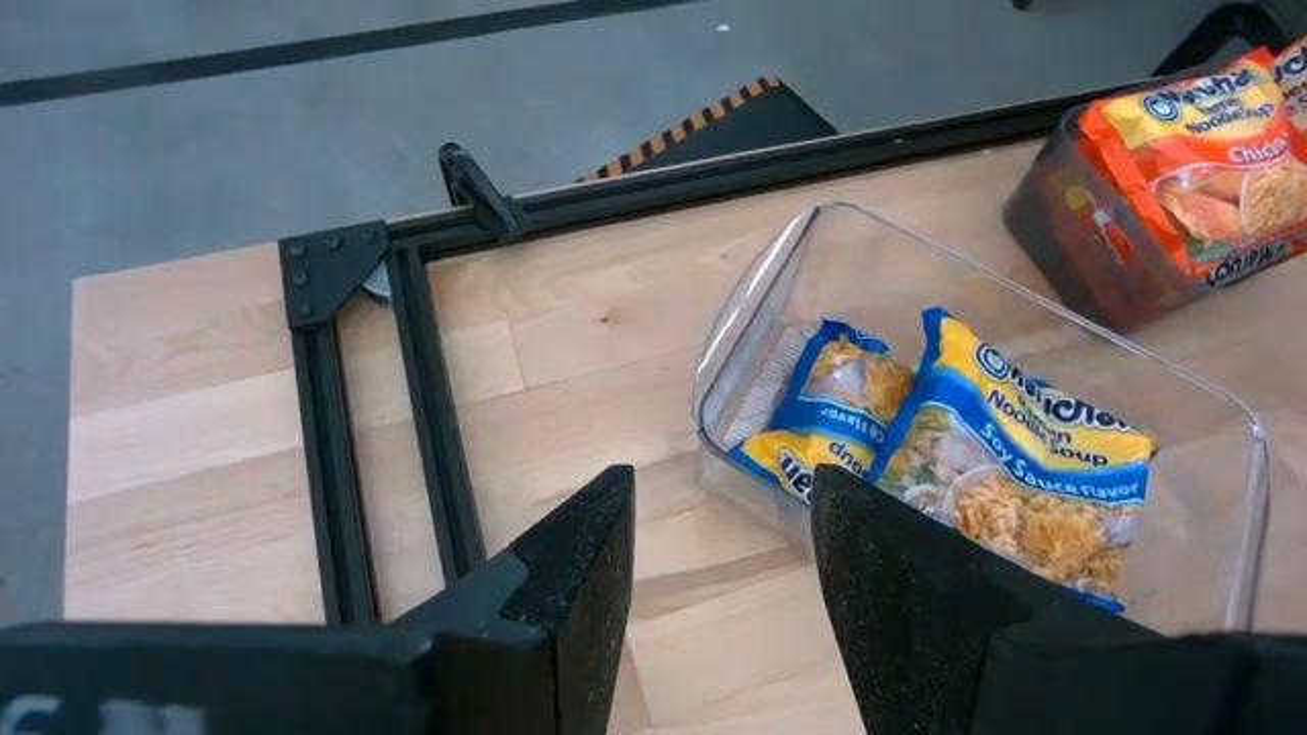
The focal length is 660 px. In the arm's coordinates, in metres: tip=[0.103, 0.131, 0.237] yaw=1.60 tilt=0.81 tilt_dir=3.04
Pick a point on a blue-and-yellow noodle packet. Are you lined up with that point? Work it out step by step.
Blue-and-yellow noodle packet: at (846, 390)
Where the gripper would land, going straight down: (614, 628)
Offset right in the picture ≈ 0.112 m
Offset up in the picture ≈ 0.113 m
Picture right, in the arm's axes = (cos(yaw), sin(yaw)) = (cos(1.60), sin(1.60)) = (-0.029, 1.000)
Picture up, in the arm's axes = (-sin(yaw), cos(yaw)) = (-1.000, -0.029)
Move = offset right × picture right + offset up × picture up = 0.112 × (-0.029, 1.000) + 0.113 × (-1.000, -0.029) = (-0.116, 0.109) m
Target = tip + move = (0.103, 0.131) + (-0.116, 0.109) = (-0.013, 0.240) m
Distance to move = √((-0.116)² + 0.109²) = 0.159 m
Lined up (within 0.02 m)? 0.159 ≥ 0.02, so no
